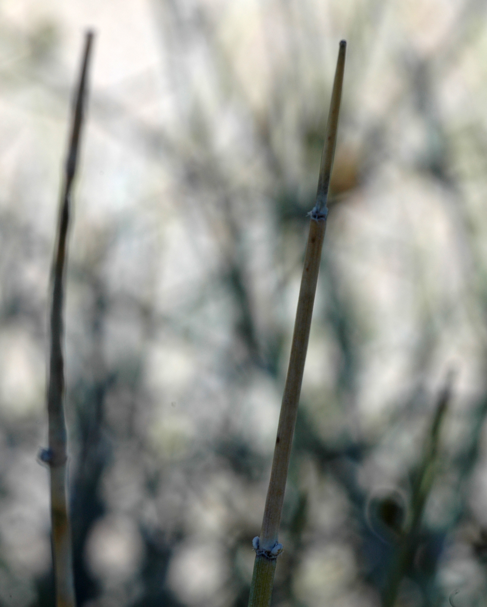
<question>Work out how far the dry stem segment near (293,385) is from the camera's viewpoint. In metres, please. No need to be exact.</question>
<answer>Close to 0.10 m.</answer>
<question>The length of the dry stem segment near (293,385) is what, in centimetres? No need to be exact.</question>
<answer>close to 4 cm</answer>
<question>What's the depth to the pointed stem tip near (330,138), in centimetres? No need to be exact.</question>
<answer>Close to 10 cm.</answer>
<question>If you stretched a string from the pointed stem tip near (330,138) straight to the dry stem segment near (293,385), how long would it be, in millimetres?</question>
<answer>Estimated: 27 mm.</answer>
